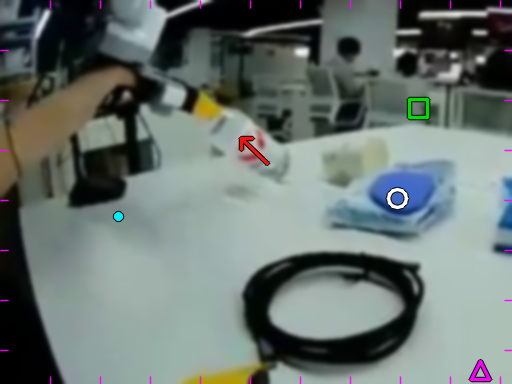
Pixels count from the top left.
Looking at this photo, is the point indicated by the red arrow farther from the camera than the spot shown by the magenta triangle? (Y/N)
Y.

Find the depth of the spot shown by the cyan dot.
52.2 centimeters.

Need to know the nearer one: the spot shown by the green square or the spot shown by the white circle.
The spot shown by the white circle.

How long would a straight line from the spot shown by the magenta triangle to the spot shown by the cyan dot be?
46.8 centimeters.

